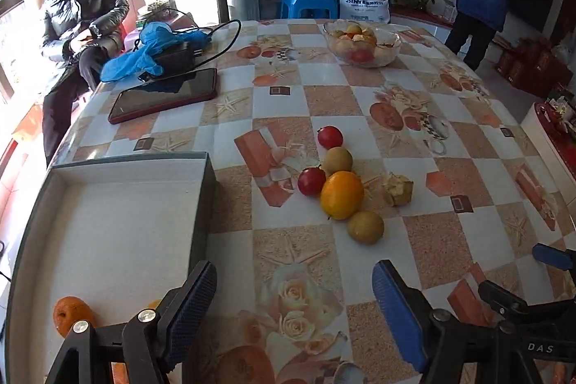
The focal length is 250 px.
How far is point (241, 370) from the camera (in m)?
0.139
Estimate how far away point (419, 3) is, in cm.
139.6
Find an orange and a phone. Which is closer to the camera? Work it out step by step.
Orange: at (341, 193), depth ≈ 18.3 cm
Phone: at (196, 86), depth ≈ 29.3 cm
Comparison: 18.3 < 29.3
Closer to the camera: orange
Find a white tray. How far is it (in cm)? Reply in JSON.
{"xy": [116, 232], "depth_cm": 18.6}
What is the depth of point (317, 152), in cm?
24.1
